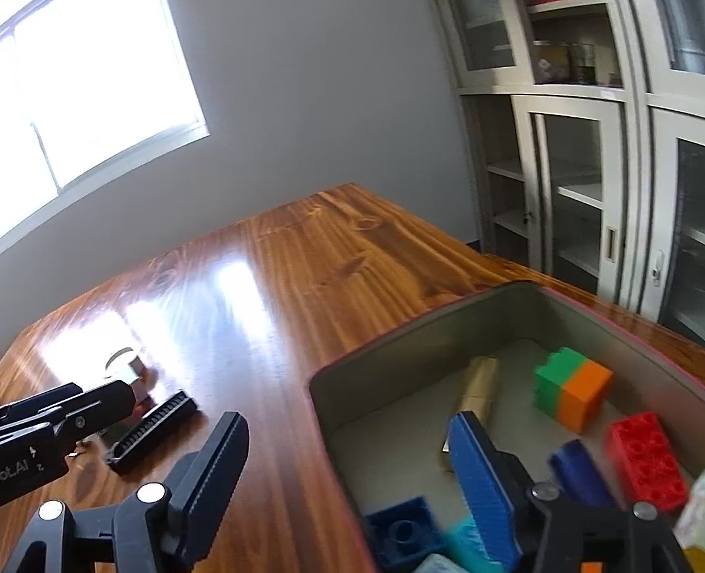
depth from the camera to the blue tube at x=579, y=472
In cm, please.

14.4

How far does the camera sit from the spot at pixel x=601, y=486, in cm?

13.3

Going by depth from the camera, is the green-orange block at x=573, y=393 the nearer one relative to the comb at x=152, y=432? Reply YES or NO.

YES

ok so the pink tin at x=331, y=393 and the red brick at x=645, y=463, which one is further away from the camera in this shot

pink tin

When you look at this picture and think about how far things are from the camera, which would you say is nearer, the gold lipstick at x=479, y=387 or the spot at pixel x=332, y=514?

spot at pixel x=332, y=514

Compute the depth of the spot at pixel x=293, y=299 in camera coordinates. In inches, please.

16.9

